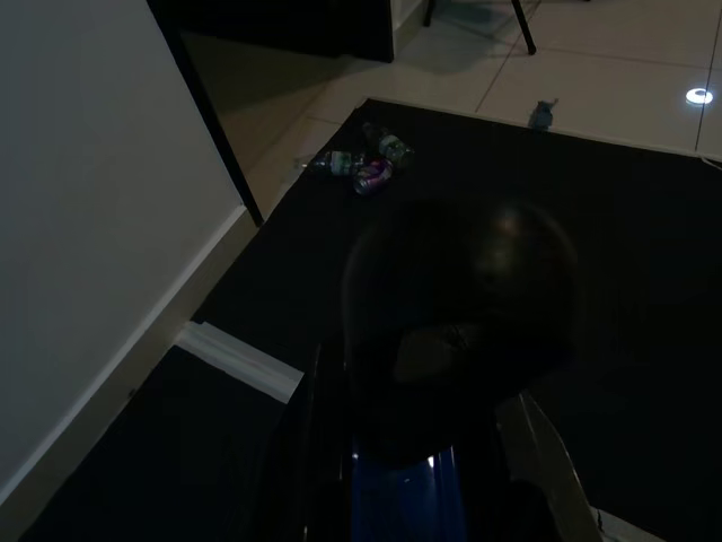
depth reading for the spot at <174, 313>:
1.121 meters
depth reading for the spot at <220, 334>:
1.146 meters
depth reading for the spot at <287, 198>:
1.415 meters
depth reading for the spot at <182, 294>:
1.127 meters
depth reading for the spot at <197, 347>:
1.134 meters
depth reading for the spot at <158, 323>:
1.081 meters
